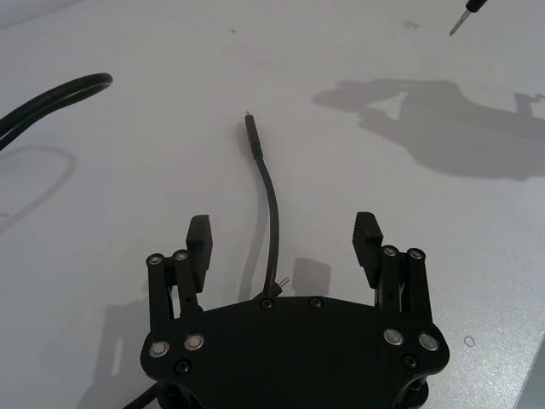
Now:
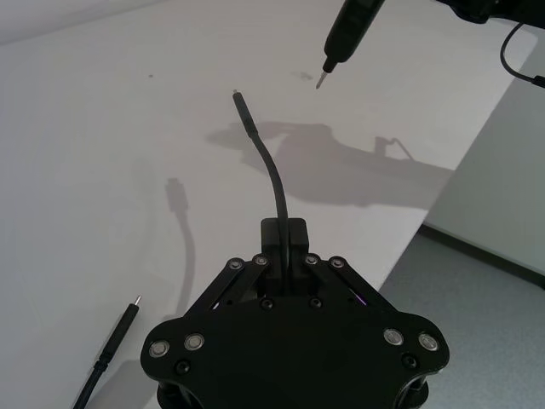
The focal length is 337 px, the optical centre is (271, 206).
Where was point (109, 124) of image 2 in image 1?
[199, 86]
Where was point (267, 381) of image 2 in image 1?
on the gripper
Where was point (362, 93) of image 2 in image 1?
[487, 42]
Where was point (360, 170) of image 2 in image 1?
[502, 134]
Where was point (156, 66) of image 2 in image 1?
[240, 21]
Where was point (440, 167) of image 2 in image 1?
out of view
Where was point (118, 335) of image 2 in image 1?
hidden
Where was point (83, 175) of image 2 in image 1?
[179, 143]
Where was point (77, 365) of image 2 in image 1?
hidden
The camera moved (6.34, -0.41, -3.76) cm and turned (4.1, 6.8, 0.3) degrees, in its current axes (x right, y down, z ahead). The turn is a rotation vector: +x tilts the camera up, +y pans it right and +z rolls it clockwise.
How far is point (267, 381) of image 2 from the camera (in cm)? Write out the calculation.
Same point in image 1: it moves with the camera, so can't triangulate
Estimated depth ~ 8.6 cm
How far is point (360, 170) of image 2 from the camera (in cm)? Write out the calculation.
Same point in image 1: (502, 134)
Lens distortion: small
With the camera's turn undone = (502, 134) rotated by (-4.1, -6.8, -0.3) degrees = (445, 162)
Parallax in x = 445 - 360 = 85 px
Pixels from centre = 445 - 271 = 174 px
Depth = (focal length * move right - pixels from centre * move ahead) / parallax = (337 * 6.34 - 174 * (-3.76)) / 85 = (2136.58 - (-654.24)) / 85 = 2790.82 / 85 = 32.8 cm
